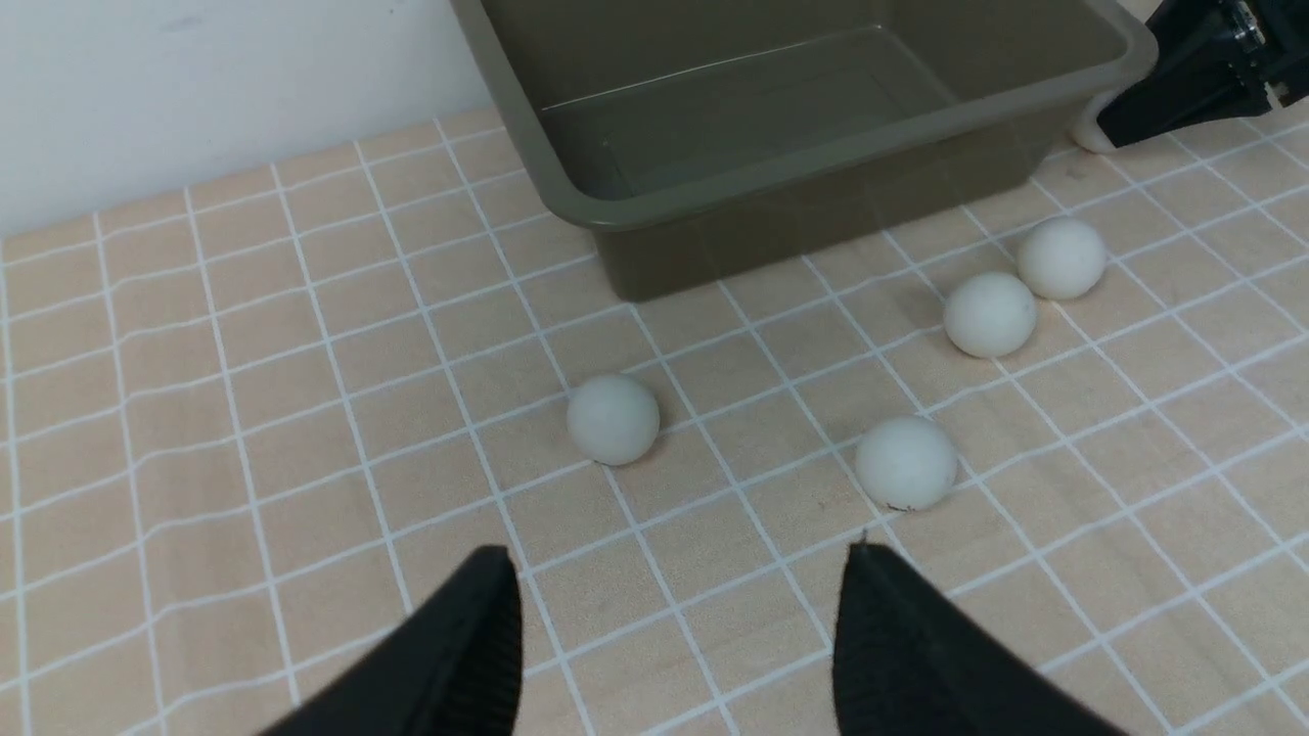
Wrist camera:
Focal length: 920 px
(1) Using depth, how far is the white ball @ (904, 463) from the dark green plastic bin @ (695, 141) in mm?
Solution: 254
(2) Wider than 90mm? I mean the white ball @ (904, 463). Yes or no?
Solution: no
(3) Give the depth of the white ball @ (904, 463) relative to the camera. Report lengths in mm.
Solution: 366
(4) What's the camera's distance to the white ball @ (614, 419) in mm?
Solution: 382
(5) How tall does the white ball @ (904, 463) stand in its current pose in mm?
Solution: 37
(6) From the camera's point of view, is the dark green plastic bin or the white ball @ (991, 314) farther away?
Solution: dark green plastic bin
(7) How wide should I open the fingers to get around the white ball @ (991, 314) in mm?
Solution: 39
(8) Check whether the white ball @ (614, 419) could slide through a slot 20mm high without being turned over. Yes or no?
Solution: no
